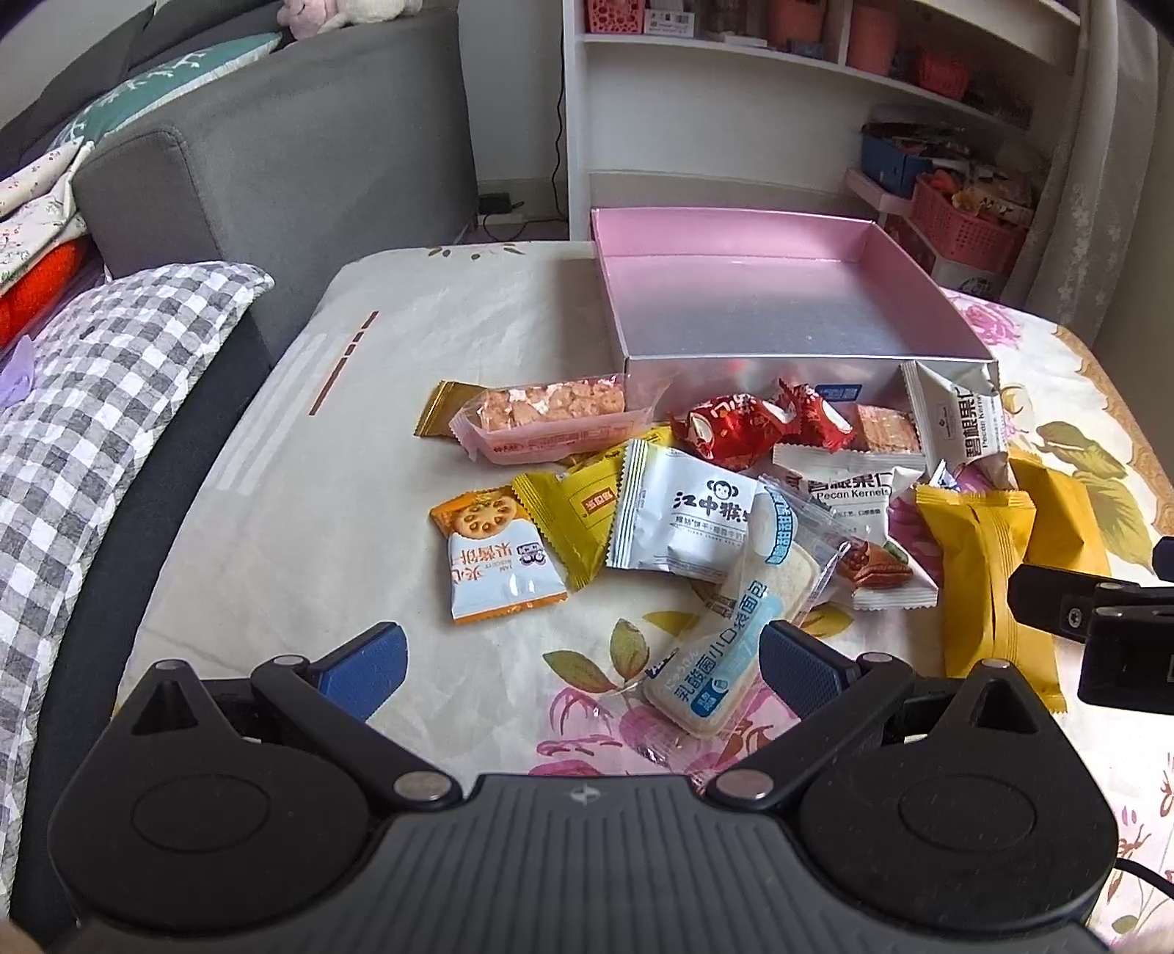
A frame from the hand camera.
Vertical direction of the pink box seen at <719, 299> from the yellow sachet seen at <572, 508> in the frame: up
For it to be horizontally centred in the picture, the yellow pouch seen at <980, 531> would have to travel to the left.
To reach the yellow sachet, the yellow pouch would have to move horizontally in the image, toward the left.
